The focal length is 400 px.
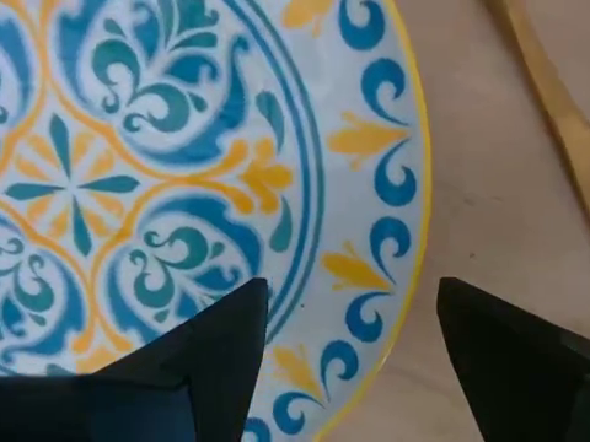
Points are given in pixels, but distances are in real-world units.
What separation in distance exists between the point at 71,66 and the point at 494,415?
14.0cm

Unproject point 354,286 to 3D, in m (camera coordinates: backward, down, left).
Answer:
(-0.117, 0.019, -0.018)

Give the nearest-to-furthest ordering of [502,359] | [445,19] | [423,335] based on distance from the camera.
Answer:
[502,359] → [445,19] → [423,335]

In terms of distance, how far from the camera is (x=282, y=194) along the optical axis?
117 mm

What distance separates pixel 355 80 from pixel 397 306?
0.07 m

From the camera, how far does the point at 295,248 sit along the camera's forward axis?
0.389 feet

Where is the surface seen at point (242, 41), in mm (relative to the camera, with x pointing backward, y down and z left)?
(-111, -50, 14)

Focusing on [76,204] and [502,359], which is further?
[76,204]

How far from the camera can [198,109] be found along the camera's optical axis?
11.6 cm

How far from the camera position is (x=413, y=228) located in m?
0.11

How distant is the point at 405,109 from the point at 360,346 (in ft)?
0.23

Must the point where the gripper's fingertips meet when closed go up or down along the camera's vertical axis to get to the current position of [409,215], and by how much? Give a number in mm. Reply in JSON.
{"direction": "up", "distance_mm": 21}

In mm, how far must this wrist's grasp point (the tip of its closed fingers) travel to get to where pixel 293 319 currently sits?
23

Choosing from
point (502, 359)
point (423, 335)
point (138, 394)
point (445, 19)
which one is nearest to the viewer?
point (138, 394)

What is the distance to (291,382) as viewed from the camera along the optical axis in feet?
0.40

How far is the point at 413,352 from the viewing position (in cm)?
12.6

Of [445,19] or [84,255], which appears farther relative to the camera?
[84,255]

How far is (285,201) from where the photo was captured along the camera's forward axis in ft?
0.39

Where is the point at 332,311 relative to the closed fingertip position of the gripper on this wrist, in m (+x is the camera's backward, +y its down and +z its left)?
(-0.010, 0.007, 0.004)

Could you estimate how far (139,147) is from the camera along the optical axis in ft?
0.40

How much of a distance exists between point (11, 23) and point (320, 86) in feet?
0.30

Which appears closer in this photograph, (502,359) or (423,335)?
(502,359)

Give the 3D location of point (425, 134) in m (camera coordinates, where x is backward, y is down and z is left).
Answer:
(-0.107, -0.024, -0.036)

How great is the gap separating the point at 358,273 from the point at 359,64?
0.191ft

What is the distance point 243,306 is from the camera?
84mm

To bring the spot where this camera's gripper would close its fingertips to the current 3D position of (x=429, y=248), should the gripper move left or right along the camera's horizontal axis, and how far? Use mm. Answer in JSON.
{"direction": "right", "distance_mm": 25}
